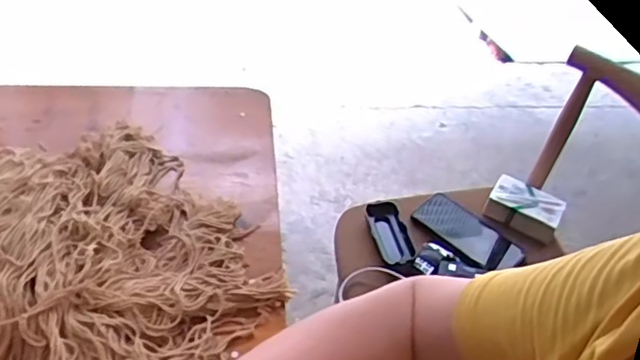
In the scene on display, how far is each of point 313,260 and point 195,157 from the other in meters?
0.78

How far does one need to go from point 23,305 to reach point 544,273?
34.1 centimetres

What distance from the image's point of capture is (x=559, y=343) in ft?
0.97

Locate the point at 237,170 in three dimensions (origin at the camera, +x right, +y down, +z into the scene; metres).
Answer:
(-0.078, -0.009, 0.568)

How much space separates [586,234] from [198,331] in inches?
53.02

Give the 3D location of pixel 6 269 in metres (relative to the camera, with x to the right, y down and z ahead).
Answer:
(-0.224, 0.064, 0.427)

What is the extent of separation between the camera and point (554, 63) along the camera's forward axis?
198.5 centimetres

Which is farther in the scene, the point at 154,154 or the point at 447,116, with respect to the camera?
the point at 447,116

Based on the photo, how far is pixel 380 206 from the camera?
2.936 ft

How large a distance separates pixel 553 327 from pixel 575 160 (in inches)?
57.04

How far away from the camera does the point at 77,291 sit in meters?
0.42

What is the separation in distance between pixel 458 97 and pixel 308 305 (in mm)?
1889

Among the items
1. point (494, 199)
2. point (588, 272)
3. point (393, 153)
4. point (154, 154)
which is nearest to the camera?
point (588, 272)

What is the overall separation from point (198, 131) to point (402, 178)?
97.0cm

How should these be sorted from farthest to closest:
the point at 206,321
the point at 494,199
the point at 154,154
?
the point at 494,199, the point at 154,154, the point at 206,321

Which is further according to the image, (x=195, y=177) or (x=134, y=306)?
(x=195, y=177)

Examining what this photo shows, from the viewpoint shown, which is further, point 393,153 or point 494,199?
point 393,153

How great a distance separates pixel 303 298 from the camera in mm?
1242

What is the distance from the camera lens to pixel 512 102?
1776 mm

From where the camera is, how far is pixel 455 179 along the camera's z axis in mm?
1557

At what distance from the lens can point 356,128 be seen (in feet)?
5.36

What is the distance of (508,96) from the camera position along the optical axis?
1.78 meters

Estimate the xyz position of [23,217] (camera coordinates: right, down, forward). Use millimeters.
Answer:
(-228, 29, 458)
